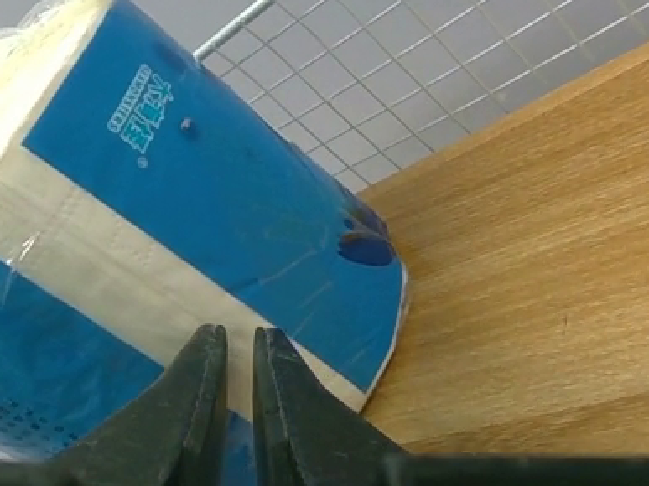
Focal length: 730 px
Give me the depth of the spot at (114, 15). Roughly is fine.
15 cm.
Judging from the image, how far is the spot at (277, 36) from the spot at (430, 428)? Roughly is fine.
12 cm.
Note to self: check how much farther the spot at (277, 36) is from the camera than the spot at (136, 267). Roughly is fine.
6 cm.
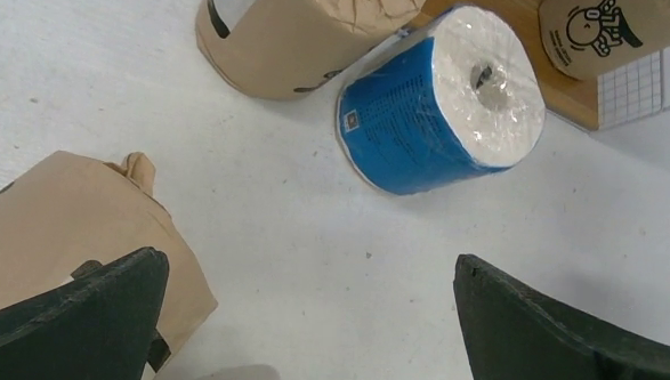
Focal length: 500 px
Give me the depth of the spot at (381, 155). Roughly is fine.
35 cm.
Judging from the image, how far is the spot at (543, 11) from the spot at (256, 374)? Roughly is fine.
47 cm.
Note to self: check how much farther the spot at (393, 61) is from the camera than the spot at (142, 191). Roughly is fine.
12 cm.
